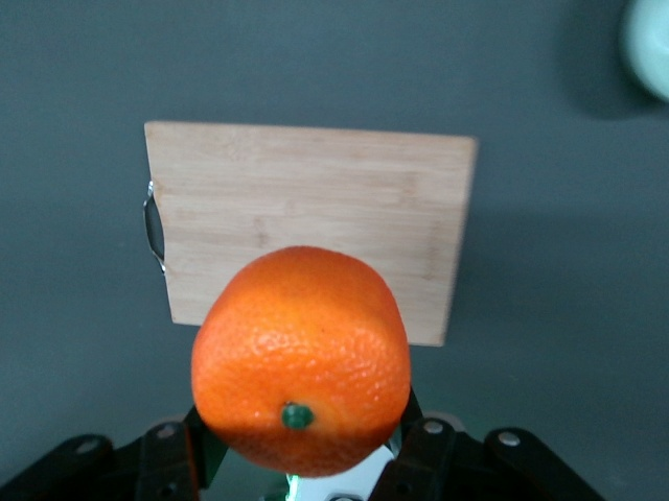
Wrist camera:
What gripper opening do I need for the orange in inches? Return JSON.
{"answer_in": 2.5}
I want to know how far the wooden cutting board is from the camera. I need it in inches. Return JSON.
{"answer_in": 16.9}
